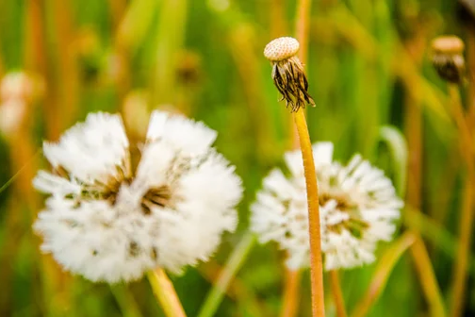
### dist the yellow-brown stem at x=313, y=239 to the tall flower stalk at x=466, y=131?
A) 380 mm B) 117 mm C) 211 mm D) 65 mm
B

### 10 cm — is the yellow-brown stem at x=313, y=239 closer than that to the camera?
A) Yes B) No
B

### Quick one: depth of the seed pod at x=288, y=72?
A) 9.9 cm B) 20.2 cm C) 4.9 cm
B

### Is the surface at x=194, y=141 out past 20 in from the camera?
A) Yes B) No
B

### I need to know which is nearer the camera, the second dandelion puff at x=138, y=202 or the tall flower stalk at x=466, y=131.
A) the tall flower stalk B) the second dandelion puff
B

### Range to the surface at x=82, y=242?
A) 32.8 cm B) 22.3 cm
B

